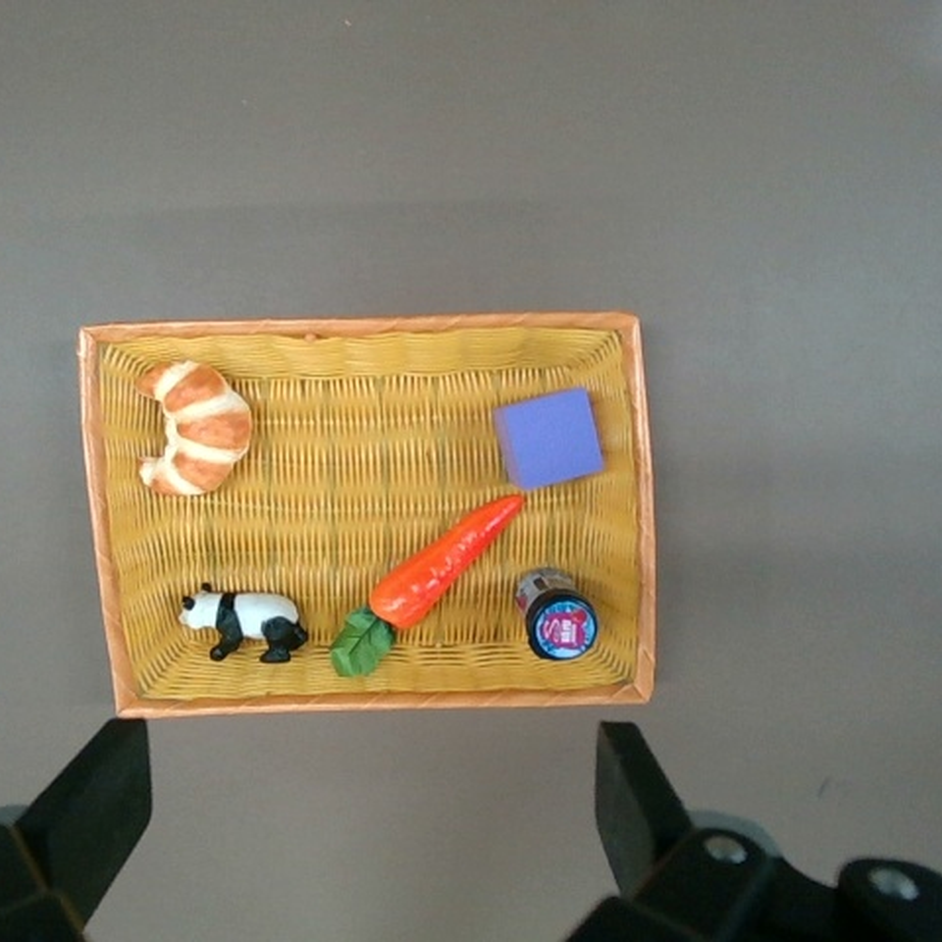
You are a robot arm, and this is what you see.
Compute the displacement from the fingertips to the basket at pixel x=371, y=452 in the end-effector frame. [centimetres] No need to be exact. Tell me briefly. Looks like 3cm left, 5cm up and 44cm forward.
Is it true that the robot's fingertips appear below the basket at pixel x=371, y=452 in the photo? Yes.
